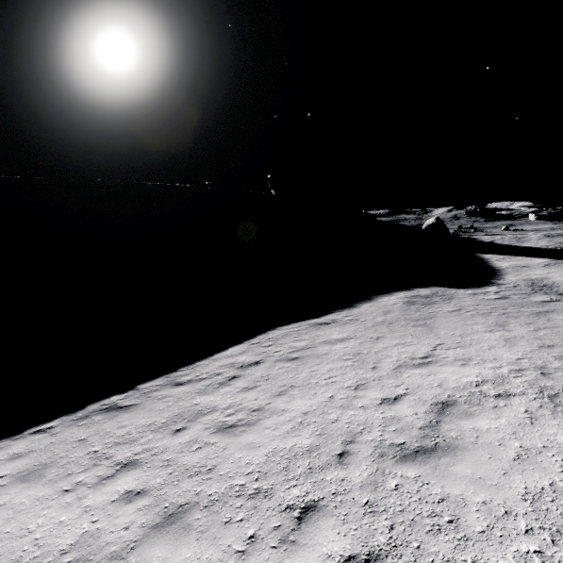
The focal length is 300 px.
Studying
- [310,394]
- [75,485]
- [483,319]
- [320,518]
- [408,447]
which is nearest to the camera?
[320,518]

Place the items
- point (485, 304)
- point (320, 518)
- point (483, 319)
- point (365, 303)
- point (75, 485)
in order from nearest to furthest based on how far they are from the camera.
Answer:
point (320, 518), point (75, 485), point (483, 319), point (485, 304), point (365, 303)

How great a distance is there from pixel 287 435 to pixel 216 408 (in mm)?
2585

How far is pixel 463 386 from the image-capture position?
24.9 ft

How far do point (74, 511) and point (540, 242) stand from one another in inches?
1830

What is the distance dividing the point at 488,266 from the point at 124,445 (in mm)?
32680

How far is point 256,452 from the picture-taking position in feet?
20.5

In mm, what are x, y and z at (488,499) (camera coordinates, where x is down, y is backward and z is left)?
(3142, -4339, -2969)

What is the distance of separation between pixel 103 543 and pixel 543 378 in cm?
967

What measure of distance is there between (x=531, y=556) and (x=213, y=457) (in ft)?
16.9

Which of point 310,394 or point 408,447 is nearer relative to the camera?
point 408,447

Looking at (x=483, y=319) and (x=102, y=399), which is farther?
(x=483, y=319)

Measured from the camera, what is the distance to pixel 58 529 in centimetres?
505

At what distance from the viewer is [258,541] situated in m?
4.26

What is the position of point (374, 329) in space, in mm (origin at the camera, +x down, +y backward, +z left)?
(2112, -12968, -4023)

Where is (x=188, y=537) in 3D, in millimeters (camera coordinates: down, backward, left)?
(3823, -4516, 1387)

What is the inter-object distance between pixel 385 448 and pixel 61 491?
6385 millimetres

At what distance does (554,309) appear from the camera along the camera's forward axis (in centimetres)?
1359

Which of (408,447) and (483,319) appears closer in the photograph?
(408,447)

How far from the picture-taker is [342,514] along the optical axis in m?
4.48

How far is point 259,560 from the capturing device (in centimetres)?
399

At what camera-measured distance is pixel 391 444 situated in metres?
5.83

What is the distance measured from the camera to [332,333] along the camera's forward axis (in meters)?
13.2
